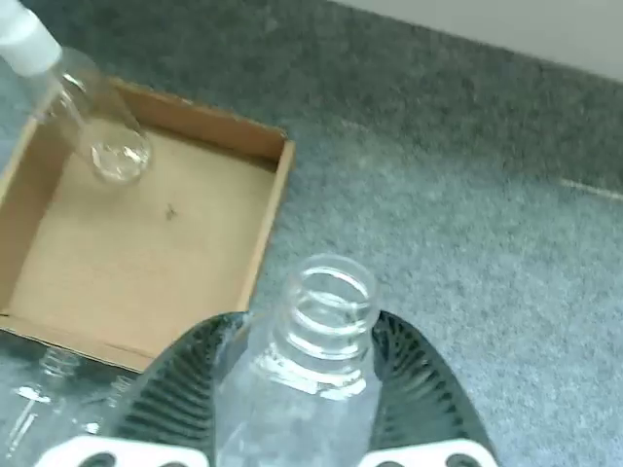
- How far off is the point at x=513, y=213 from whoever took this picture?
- About 31.8 cm.
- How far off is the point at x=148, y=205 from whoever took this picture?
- About 29.8 cm.
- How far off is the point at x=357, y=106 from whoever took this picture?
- About 32.6 cm.
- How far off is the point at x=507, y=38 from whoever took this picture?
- About 33.7 cm.
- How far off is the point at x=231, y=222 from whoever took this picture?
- About 30.0 cm.
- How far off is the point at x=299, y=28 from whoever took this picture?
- About 33.6 cm.
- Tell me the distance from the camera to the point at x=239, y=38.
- About 33.0 cm.
